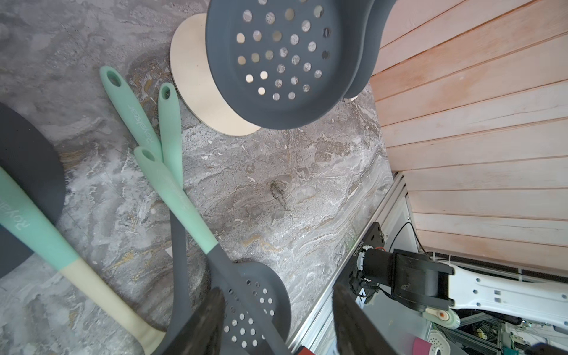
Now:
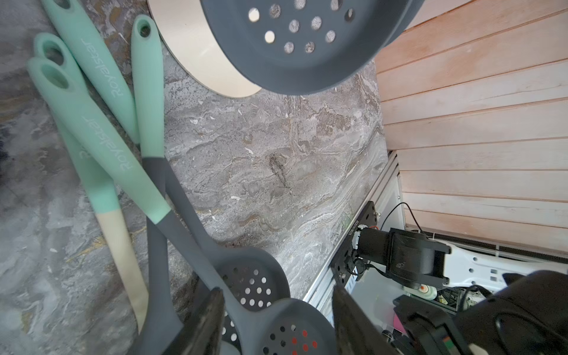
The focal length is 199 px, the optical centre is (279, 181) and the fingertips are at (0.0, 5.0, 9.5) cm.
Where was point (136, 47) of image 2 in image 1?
[161, 106]
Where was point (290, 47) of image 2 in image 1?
[277, 96]
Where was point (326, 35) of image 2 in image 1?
[303, 87]
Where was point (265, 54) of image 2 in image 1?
[260, 103]
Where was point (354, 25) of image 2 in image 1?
[323, 78]
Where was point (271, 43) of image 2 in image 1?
[263, 95]
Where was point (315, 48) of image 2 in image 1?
[296, 95]
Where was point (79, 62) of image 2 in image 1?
[124, 121]
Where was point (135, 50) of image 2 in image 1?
[161, 108]
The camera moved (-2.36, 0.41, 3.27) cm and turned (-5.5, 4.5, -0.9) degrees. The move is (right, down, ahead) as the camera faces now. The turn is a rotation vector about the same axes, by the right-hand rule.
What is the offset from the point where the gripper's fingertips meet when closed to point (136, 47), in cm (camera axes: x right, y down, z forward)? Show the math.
Same point in image 1: (161, 106)
Lens distortion: small
Without the rotation = (161, 106) rotated by (5.5, -4.5, 0.9) degrees = (134, 76)
Parallax in y = 76 - 47 = 29 px
Pixels from centre = 76 - 181 = -105 px
Depth = (focal length · move down - pixels from centre · move ahead) / parallax = (199 · 0.41 - (-105) · 3.27) / 29 = (81.59 - (-343.35)) / 29 = 424.94 / 29 = 14.7 cm
Right of the camera ≈ -10.6 cm
Down from the camera ≈ -9.3 cm
Offset = (right, down, depth) - fingertips = (-10.6, -9.3, 14.7) - (0.0, 5.0, 9.5) = (-10.6, -14.3, 5.2) cm
Between the fingers? no
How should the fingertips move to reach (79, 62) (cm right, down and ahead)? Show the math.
Same point in image 1: (124, 121)
Lens distortion: small, but non-square pixels can throw off triangulation
Depth ≈ 13.2 cm
Right of the camera ≈ -13.3 cm
Down from the camera ≈ -7.4 cm
Offset = (right, down, depth) - fingertips = (-13.3, -7.4, 13.2) - (0.0, 5.0, 9.5) = (-13.3, -12.4, 3.7) cm
Between the fingers? no
